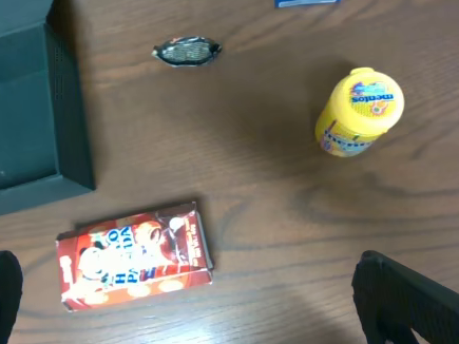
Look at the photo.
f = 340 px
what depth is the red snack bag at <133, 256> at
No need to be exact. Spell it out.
Thirty-two centimetres.

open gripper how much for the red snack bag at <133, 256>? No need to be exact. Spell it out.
Seven centimetres.

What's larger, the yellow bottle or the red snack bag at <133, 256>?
The red snack bag.

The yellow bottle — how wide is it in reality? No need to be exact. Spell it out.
Five centimetres.

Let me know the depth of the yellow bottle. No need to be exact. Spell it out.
Twenty-eight centimetres.

